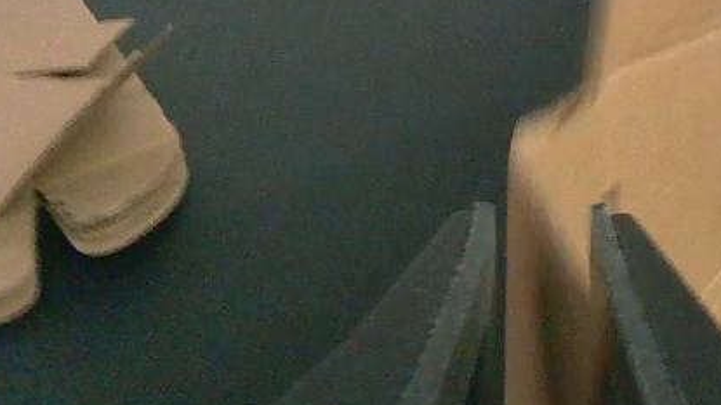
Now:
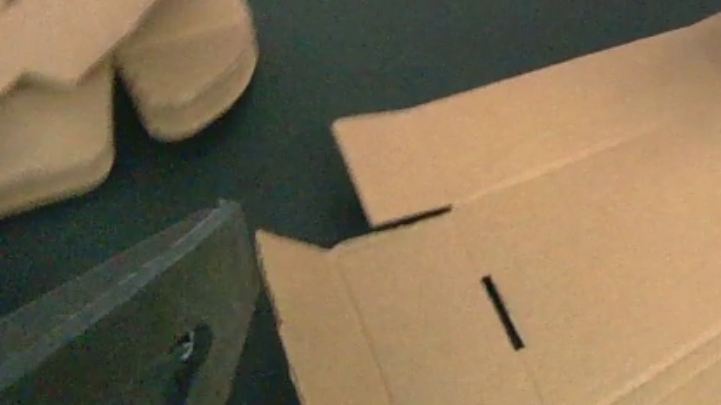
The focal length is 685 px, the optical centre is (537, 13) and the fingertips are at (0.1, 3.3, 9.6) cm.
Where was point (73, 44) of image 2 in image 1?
out of view
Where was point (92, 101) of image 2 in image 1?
[15, 231]
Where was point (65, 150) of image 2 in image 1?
out of view
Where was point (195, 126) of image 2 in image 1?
[126, 238]
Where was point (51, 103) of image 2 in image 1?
out of view
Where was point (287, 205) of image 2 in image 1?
[230, 302]
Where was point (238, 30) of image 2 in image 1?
[166, 148]
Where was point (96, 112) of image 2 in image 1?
[18, 241]
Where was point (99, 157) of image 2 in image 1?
[22, 284]
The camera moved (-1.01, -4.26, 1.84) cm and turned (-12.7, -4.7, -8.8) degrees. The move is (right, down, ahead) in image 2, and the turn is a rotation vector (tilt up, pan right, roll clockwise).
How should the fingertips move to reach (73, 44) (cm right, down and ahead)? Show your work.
In image 1: out of view, so can't triangulate
Estimated depth ≈ 27.9 cm
Right of the camera ≈ -19.1 cm
Down from the camera ≈ 1.3 cm
Offset = (right, down, depth) - fingertips = (-19.1, 1.3, 27.9) - (0.1, 3.3, 9.6) = (-19.2, -2.0, 18.3) cm
Between the fingers? no
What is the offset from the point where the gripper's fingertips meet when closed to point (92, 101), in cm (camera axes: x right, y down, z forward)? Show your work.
In image 1: (15, 231)
Lens distortion: small
With the camera's turn undone = (15, 231) rotated by (12.7, 4.7, 8.8) degrees = (99, -5)
Parallax in y = -5 - 101 = -106 px
Pixels from centre = -5 - 13 = -18 px
Depth = (focal length * move down - pixels from centre * move ahead) / parallax = (685 * (-4.26) - (-18) * 1.84) / (-106) = (-2918.1 - (-33.12)) / (-106) = -2884.98 / (-106) = 27.2 cm
Right of the camera ≈ -17.9 cm
Down from the camera ≈ 3.6 cm
Offset = (right, down, depth) - fingertips = (-17.9, 3.6, 27.2) - (0.1, 3.3, 9.6) = (-18.0, 0.3, 17.6) cm
Between the fingers? no
